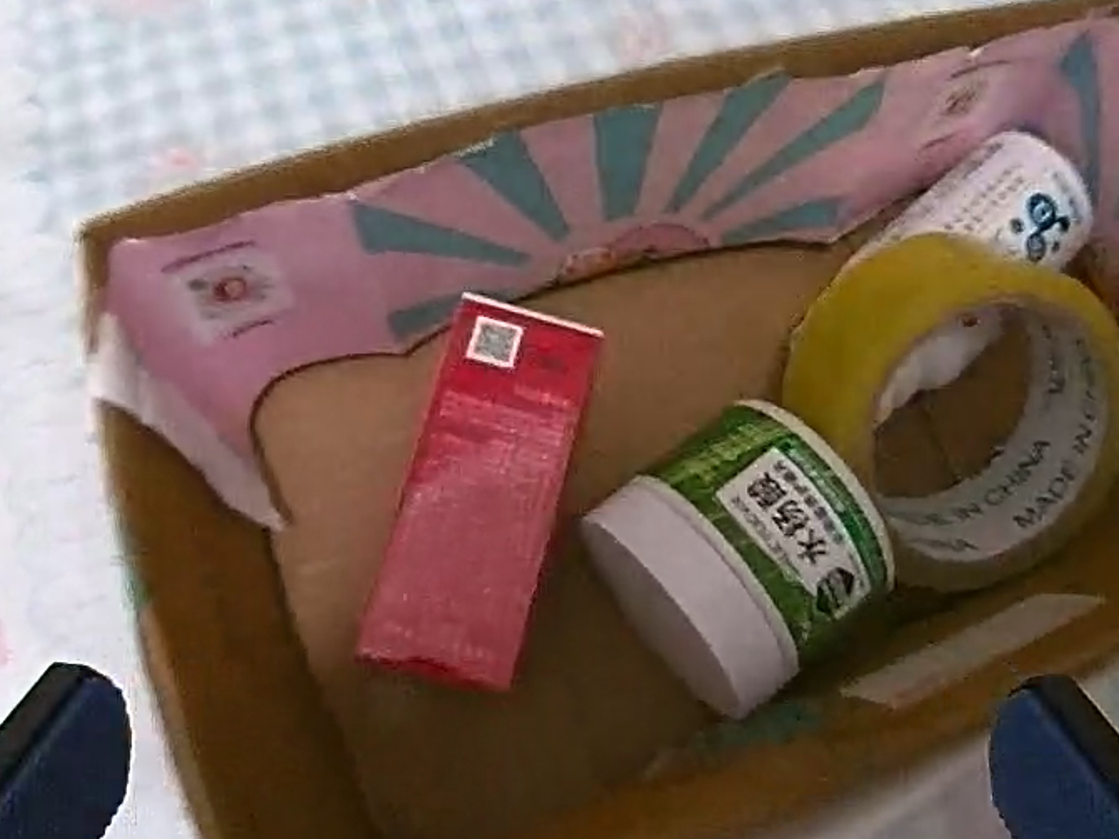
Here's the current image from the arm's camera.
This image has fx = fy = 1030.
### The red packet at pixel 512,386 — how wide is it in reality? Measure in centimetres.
4

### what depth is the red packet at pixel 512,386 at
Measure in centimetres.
28

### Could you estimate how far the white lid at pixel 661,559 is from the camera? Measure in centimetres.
24

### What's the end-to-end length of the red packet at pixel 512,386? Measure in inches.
4

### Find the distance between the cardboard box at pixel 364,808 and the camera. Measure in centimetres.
27

